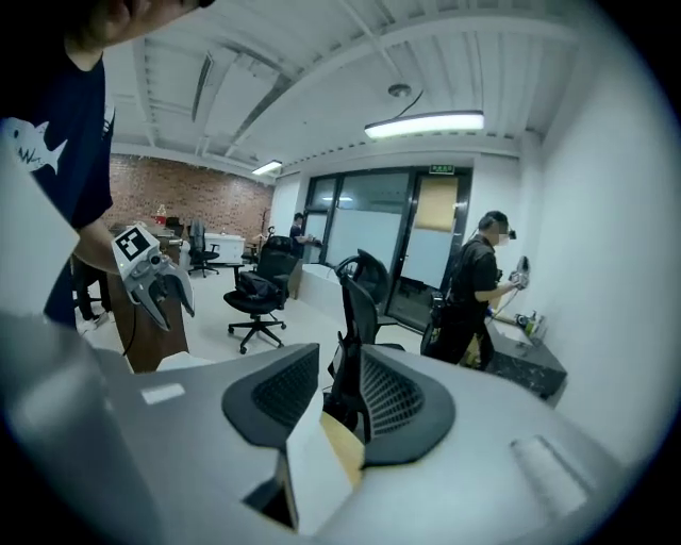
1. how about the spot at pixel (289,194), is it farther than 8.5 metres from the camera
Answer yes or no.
no
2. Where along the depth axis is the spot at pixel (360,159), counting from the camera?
2.50 metres
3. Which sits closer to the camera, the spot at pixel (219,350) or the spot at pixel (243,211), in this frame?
the spot at pixel (219,350)
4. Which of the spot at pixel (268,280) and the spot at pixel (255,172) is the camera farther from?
the spot at pixel (255,172)
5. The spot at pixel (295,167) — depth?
3.51 metres
